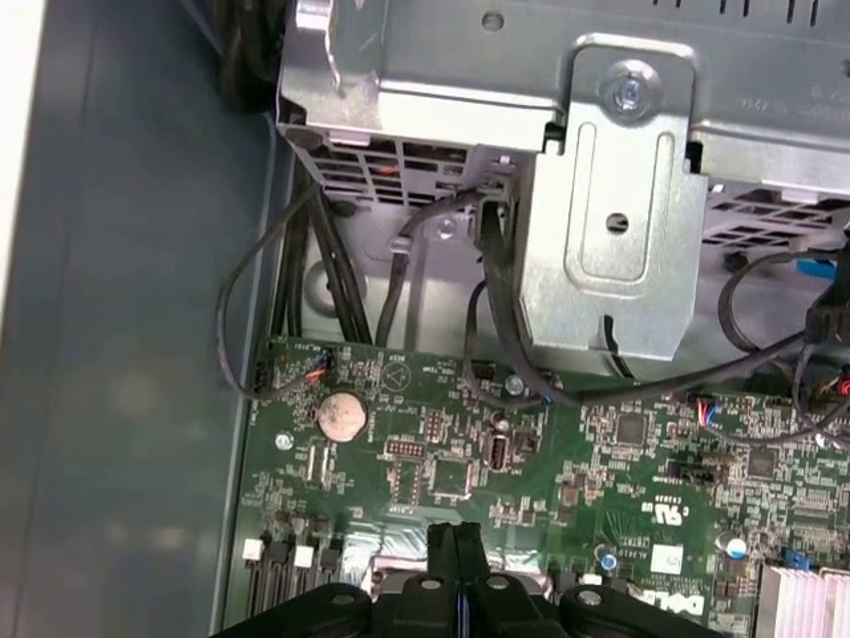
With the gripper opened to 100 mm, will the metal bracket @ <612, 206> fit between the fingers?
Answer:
Yes
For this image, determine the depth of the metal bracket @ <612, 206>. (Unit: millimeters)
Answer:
About 143 mm
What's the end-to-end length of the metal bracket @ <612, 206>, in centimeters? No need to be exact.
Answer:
About 8 cm
